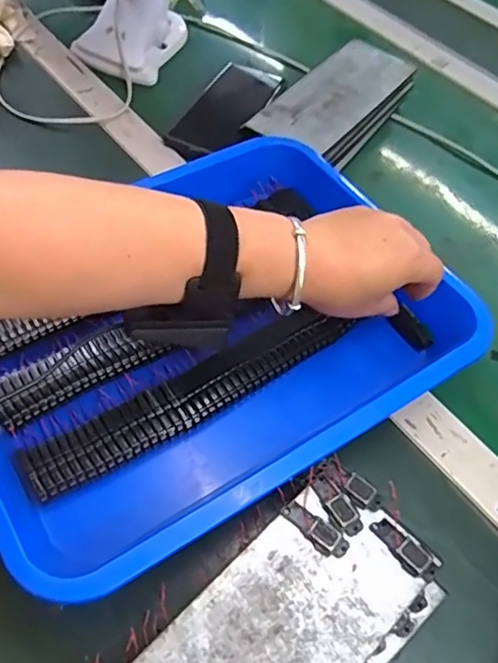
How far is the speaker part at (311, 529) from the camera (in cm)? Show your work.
Endpoints: (287, 505), (343, 554)
Actual size: about 4.2 cm
Size in the image = sqrt((343 - 287)^2 + (554 - 505)^2) = 74 px
Focal length: about 570 px
Depth = focal length * actual size / size in the image = 570 * 4.2 / 74 = 32.4 cm
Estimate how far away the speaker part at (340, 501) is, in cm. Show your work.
Endpoints: (315, 475), (358, 532)
Actual size: about 4.2 cm
Size in the image = sqrt((358 - 315)^2 + (532 - 475)^2) = 71 px
Depth = focal length * actual size / size in the image = 570 * 4.2 / 71 = 33.7 cm
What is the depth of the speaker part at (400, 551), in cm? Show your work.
Endpoints: (372, 522), (429, 578)
Actual size: about 4.4 cm
Size in the image = sqrt((429 - 372)^2 + (578 - 522)^2) = 80 px
Depth = focal length * actual size / size in the image = 570 * 4.4 / 80 = 31.4 cm
